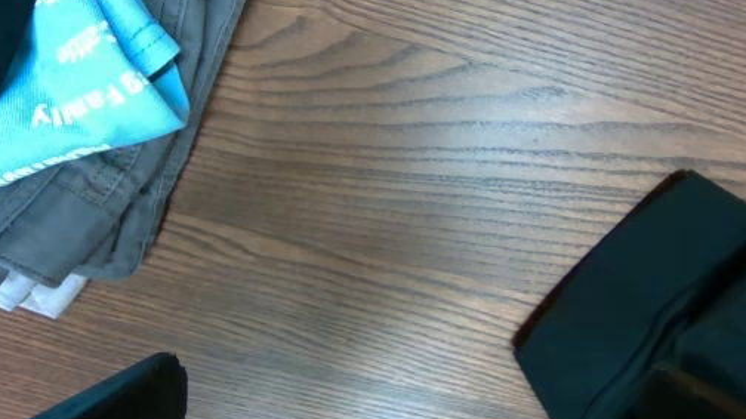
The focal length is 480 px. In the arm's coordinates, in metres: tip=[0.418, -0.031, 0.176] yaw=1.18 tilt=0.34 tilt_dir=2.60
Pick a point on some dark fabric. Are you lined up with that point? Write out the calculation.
Dark fabric: at (731, 296)
Going straight down, the gripper lands at: (397, 232)
Error right in the picture ~ 0.186 m
Error up in the picture ~ -0.032 m
Picture right, in the arm's axes = (cos(yaw), sin(yaw)) = (cos(1.18), sin(1.18)) = (0.381, 0.925)
Picture up, in the arm's axes = (-sin(yaw), cos(yaw)) = (-0.925, 0.381)
Move = error right * picture right + error up * picture up = 0.186 * (0.381, 0.925) + (-0.032) * (-0.925, 0.381) = (0.100, 0.160) m
Target = tip + move = (0.418, -0.031) + (0.100, 0.160) = (0.518, 0.129) m
Distance to move = sqrt(0.100**2 + 0.160**2) = 0.189 m
Lined up (within 0.02 m)? 0.189 >= 0.02, so no
